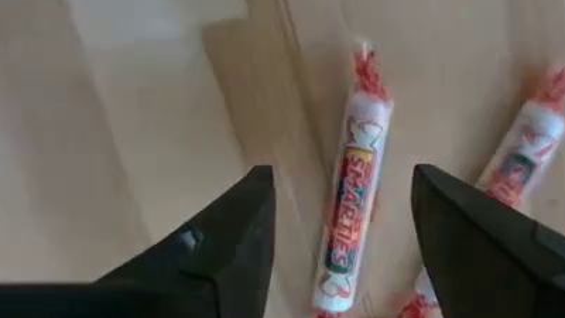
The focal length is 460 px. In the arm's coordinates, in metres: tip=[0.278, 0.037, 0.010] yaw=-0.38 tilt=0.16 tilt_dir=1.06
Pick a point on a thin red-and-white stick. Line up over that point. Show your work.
Thin red-and-white stick: pixel (346, 197)
Spot straight below the gripper: (351, 172)
Error right in the image ≈ -0.001 m
Error up in the image ≈ -0.007 m
Image right, in the arm's axes = (cos(yaw), sin(yaw)) = (cos(-0.38), sin(-0.38)) = (0.929, -0.371)
Image up, in the arm's axes = (-sin(yaw), cos(yaw)) = (0.371, 0.929)
Move = error right × image right + error up × image up = -0.001 × (0.929, -0.371) + (-0.007) × (0.371, 0.929) = (-0.004, -0.006) m
Goal = tip + move = (0.278, 0.037) + (-0.004, -0.006) = (0.274, 0.031) m
Distance to move = √((-0.004)² + (-0.006)²) = 0.007 m
Lined up to begin with (within 0.02 m)? 0.007 < 0.02, so yes
